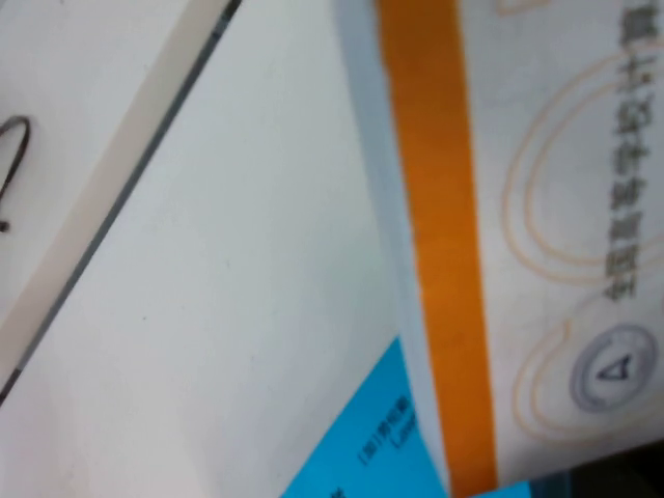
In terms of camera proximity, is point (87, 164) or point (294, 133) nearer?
point (294, 133)

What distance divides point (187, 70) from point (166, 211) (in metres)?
0.166

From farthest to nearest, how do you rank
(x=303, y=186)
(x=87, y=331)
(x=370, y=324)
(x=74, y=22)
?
1. (x=74, y=22)
2. (x=87, y=331)
3. (x=303, y=186)
4. (x=370, y=324)

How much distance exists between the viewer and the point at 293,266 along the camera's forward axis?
0.360 metres

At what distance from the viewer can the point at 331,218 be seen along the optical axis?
1.160 feet

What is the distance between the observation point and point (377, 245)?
1.069 ft

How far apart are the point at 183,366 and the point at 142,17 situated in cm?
37.2

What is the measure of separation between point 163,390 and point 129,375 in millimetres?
42

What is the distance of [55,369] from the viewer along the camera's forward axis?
1.599 ft

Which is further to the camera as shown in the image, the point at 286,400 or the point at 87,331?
the point at 87,331

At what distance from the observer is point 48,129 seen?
2.139 ft

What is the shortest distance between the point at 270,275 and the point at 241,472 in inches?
4.33

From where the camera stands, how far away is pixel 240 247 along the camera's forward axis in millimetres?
397

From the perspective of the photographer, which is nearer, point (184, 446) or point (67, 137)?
point (184, 446)

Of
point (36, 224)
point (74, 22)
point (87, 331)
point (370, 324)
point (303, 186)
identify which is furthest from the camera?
point (74, 22)

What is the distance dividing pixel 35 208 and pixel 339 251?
386 millimetres

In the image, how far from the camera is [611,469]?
3.37 inches

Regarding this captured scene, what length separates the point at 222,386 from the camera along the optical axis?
1.187 ft

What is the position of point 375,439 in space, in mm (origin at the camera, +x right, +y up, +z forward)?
(15, -57, 203)

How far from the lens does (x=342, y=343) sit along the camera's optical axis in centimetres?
31.7

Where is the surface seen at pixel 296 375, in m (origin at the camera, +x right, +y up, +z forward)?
(-0.018, -0.059, 0.330)

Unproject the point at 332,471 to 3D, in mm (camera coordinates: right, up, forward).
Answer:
(1, -69, 209)

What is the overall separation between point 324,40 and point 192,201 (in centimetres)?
14.3
